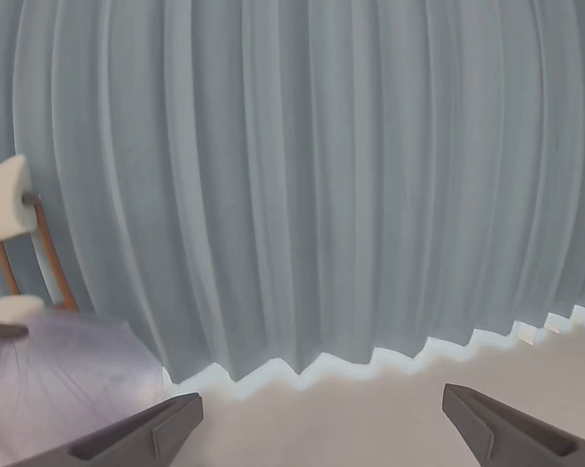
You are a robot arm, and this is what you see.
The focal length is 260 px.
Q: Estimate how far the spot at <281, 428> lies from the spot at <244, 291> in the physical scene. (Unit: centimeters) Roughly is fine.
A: Around 40cm.
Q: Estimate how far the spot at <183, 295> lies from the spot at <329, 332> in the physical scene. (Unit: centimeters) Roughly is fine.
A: Around 47cm.
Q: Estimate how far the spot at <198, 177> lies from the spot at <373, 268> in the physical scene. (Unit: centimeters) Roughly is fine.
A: Around 49cm.
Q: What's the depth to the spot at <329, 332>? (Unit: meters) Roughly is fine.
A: Maybe 0.80m.
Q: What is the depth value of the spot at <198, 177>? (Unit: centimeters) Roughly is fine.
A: Its depth is about 59cm.
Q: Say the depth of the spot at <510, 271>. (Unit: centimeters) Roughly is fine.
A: 65cm from the camera.
